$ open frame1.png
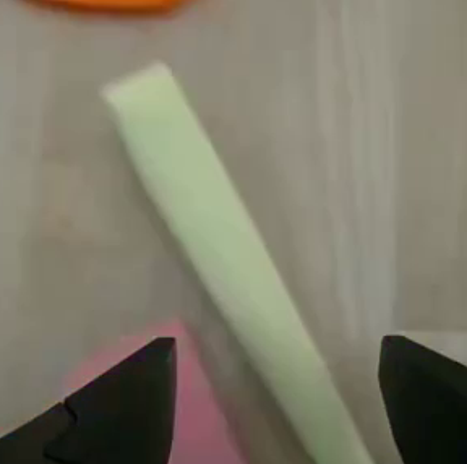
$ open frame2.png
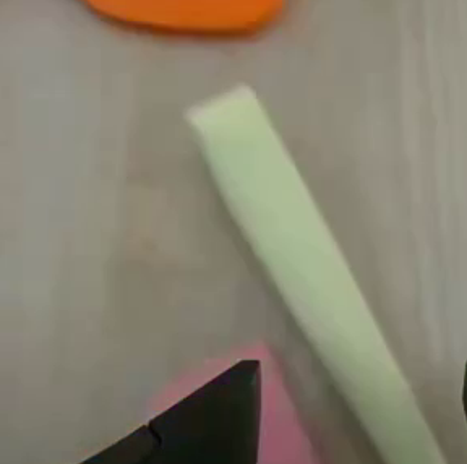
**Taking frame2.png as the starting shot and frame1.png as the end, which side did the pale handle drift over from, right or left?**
right

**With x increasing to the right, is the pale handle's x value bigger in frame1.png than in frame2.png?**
no

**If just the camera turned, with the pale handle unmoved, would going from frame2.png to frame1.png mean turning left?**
no

